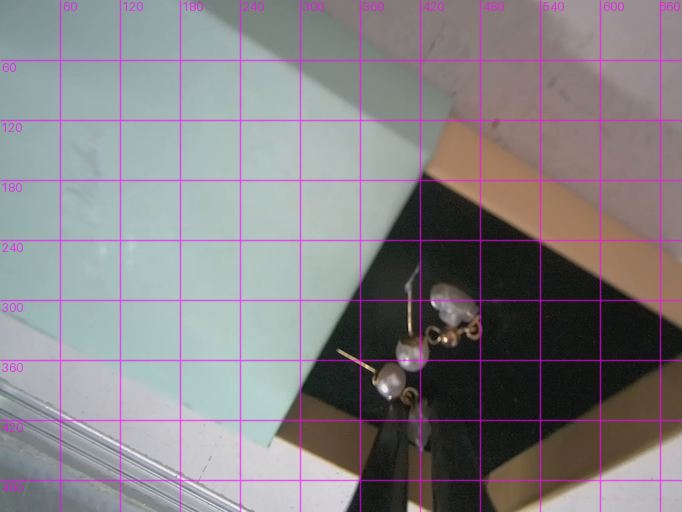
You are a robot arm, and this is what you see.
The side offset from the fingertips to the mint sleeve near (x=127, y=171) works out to 5.0 centimetres left.
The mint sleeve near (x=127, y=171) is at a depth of 5.9 centimetres.
